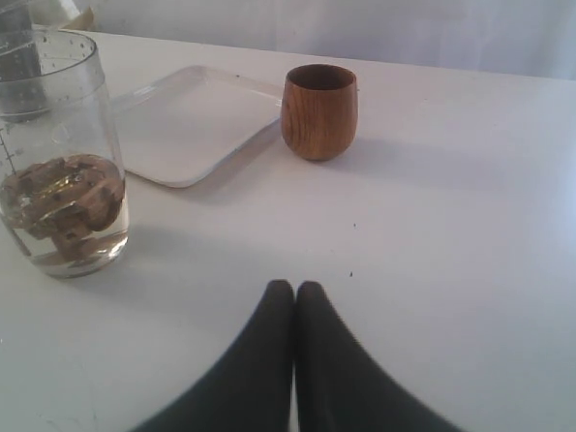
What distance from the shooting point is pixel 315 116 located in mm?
434

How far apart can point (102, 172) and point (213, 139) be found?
0.677 ft

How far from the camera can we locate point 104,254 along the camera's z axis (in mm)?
343

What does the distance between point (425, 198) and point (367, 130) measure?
0.136 meters

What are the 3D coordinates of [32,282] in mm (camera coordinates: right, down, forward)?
(-179, 46, 340)

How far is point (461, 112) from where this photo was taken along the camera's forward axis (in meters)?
0.571

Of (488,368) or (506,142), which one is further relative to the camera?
(506,142)

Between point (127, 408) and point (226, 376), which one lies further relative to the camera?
point (127, 408)

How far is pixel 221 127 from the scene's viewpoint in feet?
1.706

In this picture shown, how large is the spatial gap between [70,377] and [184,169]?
222 millimetres

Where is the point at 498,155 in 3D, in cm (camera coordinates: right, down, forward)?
(21.6, -6.2, 49.1)

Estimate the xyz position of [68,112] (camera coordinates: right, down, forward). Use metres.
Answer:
(-0.121, -0.057, 0.264)

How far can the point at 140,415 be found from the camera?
0.859 ft

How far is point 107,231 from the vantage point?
1.090ft

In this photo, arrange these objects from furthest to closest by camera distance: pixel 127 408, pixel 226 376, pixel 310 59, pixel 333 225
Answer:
pixel 310 59
pixel 333 225
pixel 127 408
pixel 226 376

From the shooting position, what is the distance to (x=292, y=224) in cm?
39.4

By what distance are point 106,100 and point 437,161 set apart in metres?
0.321

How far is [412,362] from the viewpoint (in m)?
0.290

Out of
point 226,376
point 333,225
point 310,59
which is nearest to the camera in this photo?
point 226,376

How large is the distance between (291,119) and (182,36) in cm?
43.8

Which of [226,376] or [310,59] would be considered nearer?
[226,376]

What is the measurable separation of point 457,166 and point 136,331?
33.5cm

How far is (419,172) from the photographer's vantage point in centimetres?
46.2
